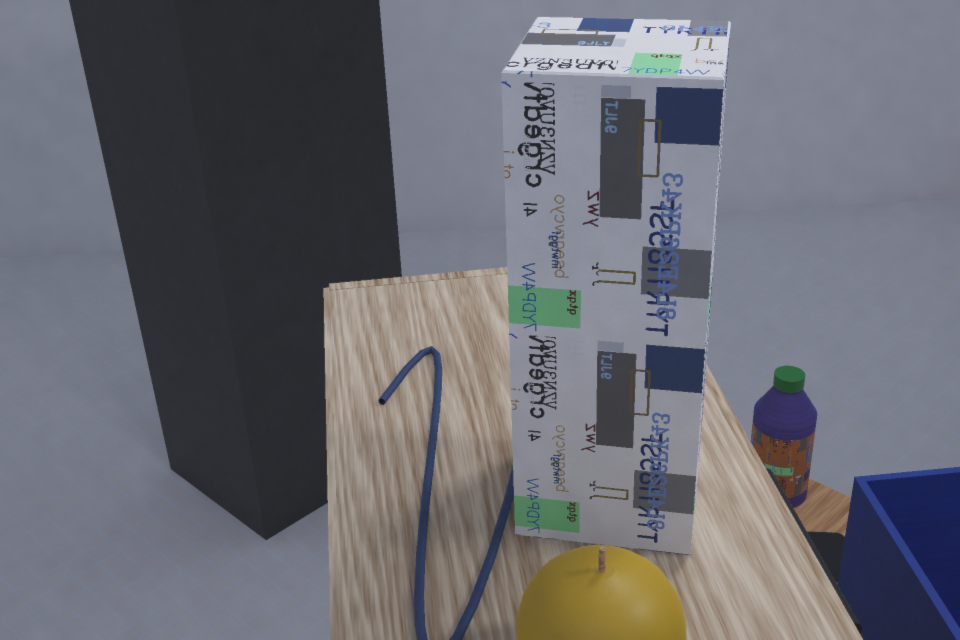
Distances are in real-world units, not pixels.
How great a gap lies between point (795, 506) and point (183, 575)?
5.340ft

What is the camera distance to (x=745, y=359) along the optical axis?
310.2 cm

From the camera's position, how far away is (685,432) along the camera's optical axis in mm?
460

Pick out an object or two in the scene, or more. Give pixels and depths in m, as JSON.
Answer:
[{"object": "bottle", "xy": [786, 432], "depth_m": 1.129}]

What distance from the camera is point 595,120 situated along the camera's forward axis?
0.403 m

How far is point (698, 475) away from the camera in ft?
1.769

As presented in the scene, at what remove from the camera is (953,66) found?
3.707m

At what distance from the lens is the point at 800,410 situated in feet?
3.702

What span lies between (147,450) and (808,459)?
6.747 ft

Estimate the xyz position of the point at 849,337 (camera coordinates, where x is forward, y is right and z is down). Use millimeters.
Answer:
(3180, 1030, 49)

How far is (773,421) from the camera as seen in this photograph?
113.2 cm

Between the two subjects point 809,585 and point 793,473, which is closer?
point 809,585

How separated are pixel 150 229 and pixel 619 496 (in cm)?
201.0

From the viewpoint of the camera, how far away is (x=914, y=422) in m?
2.822

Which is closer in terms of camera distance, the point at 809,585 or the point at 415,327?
the point at 809,585

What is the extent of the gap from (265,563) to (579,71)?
221.6 cm

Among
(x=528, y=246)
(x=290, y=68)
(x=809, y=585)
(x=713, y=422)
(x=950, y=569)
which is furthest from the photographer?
(x=290, y=68)

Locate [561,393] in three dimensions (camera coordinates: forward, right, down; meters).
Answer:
(0.464, 0.033, 0.030)
